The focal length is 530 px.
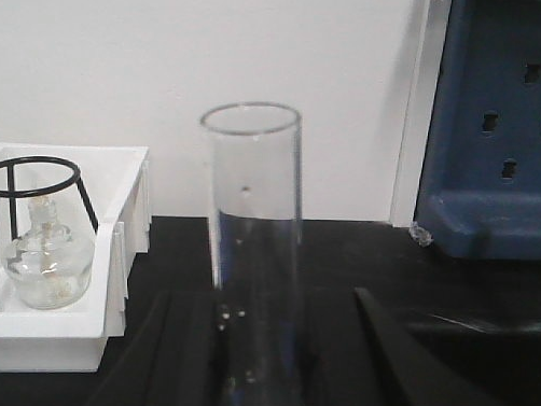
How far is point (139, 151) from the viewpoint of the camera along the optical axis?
1.828 feet

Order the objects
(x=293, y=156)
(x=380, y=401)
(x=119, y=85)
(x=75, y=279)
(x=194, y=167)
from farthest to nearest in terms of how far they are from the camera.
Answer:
(x=194, y=167) > (x=119, y=85) > (x=75, y=279) > (x=293, y=156) > (x=380, y=401)

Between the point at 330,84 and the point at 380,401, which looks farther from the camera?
the point at 330,84

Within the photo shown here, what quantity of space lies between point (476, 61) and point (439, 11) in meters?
0.067

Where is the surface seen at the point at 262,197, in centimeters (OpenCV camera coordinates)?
(-0.2, -0.1, 9.9)

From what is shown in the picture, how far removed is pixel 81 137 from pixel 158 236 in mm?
149

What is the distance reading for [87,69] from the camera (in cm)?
58.9

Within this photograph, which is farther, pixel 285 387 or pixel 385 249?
pixel 385 249

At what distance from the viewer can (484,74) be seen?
1.897ft

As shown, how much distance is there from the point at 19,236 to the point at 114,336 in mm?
121

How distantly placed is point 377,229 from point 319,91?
187 millimetres

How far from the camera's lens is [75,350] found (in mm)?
406

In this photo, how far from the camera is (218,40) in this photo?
58.0 centimetres

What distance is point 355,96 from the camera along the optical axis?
2.015ft

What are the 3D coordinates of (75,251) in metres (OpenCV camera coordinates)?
(-0.176, 0.044, 0.481)

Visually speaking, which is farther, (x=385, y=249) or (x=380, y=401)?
(x=385, y=249)

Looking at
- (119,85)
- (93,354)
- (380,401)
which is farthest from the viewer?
(119,85)

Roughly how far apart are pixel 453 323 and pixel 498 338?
1.59 inches

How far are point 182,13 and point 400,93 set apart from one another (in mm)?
260

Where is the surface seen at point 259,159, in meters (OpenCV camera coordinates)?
(-0.002, -0.008, 0.098)

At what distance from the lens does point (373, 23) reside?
58.0 centimetres

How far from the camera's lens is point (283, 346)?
0.102m

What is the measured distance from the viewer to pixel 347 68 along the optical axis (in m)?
0.600
